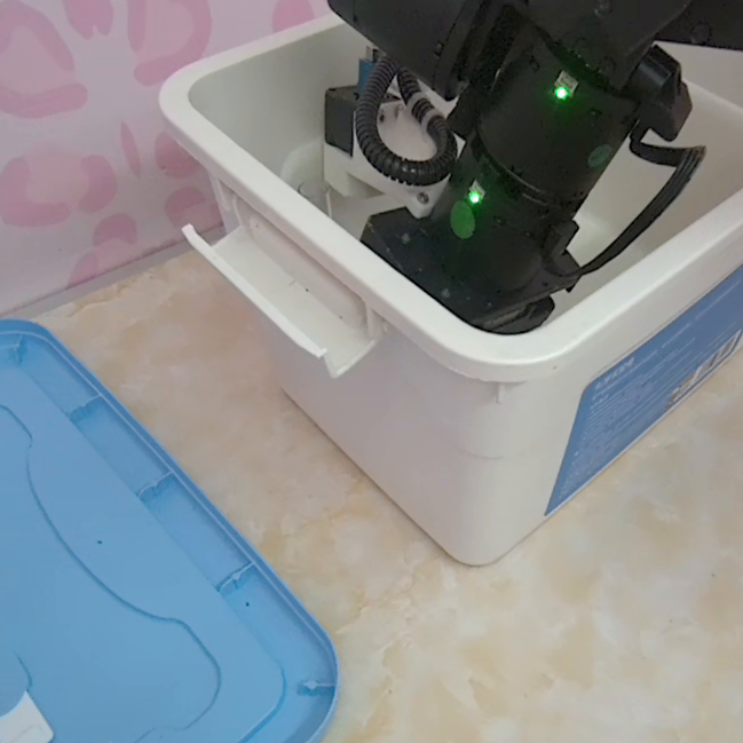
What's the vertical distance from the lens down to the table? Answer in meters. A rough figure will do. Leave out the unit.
0.35
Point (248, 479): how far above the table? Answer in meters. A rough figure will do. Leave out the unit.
0.00
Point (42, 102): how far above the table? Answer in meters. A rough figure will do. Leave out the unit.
0.10
